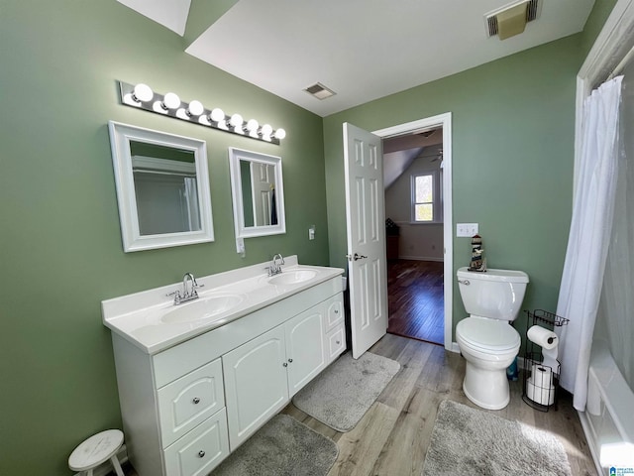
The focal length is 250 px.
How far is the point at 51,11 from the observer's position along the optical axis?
3.83 ft

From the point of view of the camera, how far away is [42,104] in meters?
1.15

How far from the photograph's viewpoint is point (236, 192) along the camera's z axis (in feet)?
6.25

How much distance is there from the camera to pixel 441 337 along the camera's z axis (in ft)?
8.20

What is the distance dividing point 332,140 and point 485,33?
1.50 m

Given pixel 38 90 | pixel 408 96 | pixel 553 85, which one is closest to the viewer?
pixel 38 90

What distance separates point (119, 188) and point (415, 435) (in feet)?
7.04

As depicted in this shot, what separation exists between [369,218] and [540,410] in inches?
68.3

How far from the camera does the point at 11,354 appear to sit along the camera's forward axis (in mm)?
1084

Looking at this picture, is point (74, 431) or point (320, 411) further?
point (320, 411)

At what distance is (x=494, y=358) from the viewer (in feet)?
5.00

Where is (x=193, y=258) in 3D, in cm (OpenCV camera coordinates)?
(-82, 13, 168)

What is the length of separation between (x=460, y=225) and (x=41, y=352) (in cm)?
274

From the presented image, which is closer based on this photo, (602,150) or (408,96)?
(602,150)

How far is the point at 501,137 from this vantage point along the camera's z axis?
6.39ft

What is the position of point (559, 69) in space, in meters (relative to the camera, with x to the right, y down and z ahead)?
(1.64, -1.14, 1.72)

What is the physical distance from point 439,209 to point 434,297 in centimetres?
301

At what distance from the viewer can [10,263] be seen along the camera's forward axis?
1.08 metres

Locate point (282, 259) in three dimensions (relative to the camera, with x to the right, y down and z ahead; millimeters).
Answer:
(-305, 190, 2264)

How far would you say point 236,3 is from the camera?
50.6 inches

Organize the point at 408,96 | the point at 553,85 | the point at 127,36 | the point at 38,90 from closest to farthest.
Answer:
the point at 38,90 < the point at 127,36 < the point at 553,85 < the point at 408,96

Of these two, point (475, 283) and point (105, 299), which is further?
point (475, 283)

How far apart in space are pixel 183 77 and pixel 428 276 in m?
4.66
